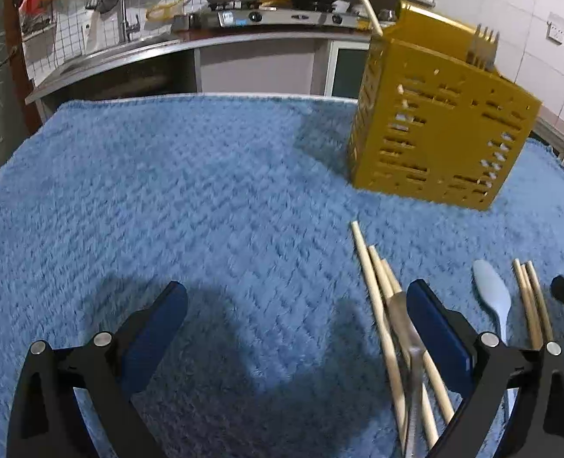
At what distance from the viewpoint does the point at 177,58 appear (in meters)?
0.769

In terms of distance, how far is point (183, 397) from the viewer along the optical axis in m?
0.112

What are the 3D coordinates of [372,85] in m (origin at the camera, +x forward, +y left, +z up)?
(0.173, -0.068, 0.108)

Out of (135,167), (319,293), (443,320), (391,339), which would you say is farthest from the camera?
(135,167)

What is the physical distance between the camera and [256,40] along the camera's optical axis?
0.827 metres

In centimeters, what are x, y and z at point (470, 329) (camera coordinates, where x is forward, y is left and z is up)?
(6.9, -6.2, -3.5)

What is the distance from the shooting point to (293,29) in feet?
2.800

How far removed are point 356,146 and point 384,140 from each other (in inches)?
1.37

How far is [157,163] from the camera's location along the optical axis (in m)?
0.232

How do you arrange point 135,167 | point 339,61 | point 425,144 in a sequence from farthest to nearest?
point 339,61, point 135,167, point 425,144

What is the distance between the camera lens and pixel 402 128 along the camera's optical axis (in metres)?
0.174

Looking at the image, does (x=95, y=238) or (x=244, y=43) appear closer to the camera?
(x=95, y=238)

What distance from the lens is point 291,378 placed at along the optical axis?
0.124 m

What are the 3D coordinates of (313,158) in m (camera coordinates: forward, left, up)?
(0.247, -0.030, 0.066)

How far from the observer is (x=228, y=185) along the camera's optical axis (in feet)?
0.707

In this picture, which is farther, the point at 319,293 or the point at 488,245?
the point at 488,245

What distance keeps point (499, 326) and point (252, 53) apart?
108.0cm

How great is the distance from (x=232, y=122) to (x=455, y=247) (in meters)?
0.264

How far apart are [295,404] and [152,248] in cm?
13.3

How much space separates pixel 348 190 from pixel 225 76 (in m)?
0.895

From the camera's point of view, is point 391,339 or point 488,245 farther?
point 488,245

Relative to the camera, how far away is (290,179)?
225 mm

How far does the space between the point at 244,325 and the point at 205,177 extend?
0.132 m
